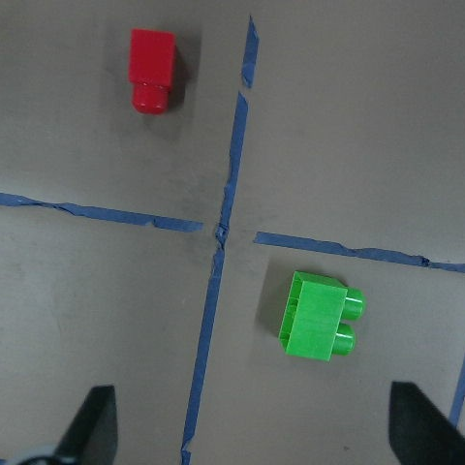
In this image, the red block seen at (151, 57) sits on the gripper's left.
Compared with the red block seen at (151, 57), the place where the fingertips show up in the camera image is lower.
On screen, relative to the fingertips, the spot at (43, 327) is higher.
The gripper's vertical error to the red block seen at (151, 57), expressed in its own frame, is 16.4 centimeters up.
